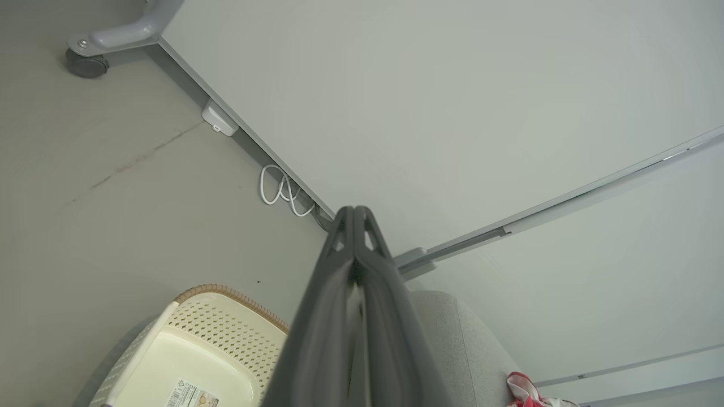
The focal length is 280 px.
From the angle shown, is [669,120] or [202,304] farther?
[669,120]

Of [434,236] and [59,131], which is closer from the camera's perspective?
[59,131]

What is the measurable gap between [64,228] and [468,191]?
0.86 metres

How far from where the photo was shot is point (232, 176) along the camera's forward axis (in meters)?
0.72

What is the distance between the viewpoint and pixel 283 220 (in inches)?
31.68

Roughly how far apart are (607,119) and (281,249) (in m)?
0.87

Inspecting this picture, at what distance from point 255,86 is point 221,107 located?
0.438 feet

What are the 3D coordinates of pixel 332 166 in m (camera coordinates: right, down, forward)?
(-0.082, -0.082, 0.794)

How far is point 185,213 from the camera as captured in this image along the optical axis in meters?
0.57

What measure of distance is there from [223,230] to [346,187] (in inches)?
13.99

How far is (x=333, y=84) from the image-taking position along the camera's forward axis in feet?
2.17

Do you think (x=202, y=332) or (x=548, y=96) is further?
(x=548, y=96)

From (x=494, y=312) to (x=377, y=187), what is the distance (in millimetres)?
766

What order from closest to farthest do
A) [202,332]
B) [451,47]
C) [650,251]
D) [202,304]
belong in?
[202,304] → [202,332] → [451,47] → [650,251]

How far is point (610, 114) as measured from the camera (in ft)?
2.07

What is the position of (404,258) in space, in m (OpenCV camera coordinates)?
(0.153, 0.228, 0.986)

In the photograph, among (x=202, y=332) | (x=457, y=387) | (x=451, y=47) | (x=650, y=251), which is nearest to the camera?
(x=202, y=332)

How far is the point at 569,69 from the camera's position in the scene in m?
0.59

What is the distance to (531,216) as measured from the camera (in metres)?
0.83

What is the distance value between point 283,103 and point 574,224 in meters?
0.91

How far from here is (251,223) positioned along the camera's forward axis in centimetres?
70.4

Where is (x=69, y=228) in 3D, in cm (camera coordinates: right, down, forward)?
(-44.8, 5.2, 40.3)

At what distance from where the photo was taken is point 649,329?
1070 millimetres
